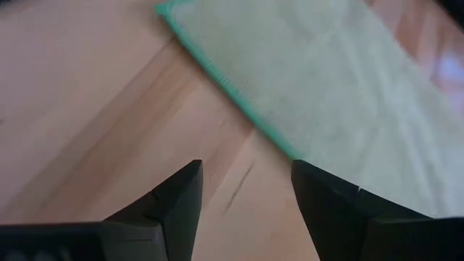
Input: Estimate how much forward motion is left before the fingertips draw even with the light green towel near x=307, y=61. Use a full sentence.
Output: The along-axis distance from the fingertips to the light green towel works out to 10.8 cm.
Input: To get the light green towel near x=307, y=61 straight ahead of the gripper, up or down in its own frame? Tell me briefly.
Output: The gripper should go up.
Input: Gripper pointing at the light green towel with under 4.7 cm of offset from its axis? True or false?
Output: False
